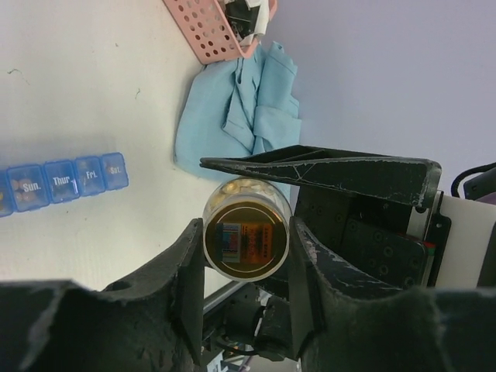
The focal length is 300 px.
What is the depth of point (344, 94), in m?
0.670
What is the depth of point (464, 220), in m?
0.138
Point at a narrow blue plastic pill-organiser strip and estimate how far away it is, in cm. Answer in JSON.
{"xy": [29, 186], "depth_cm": 25.6}
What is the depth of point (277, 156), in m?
0.205
